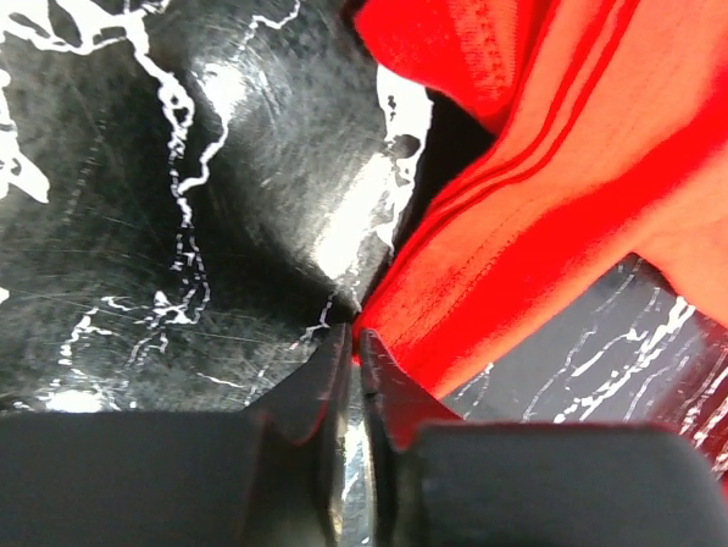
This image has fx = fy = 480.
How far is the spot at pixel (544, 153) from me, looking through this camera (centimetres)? Close to 11.9 centimetres.
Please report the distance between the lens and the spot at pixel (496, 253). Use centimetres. It's 14.6 centimetres away.
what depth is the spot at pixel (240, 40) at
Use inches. 3.9 inches or so.
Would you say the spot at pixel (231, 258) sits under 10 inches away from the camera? yes
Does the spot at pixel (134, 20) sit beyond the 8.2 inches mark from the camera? no
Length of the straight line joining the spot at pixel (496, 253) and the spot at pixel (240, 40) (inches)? approx 3.6 inches
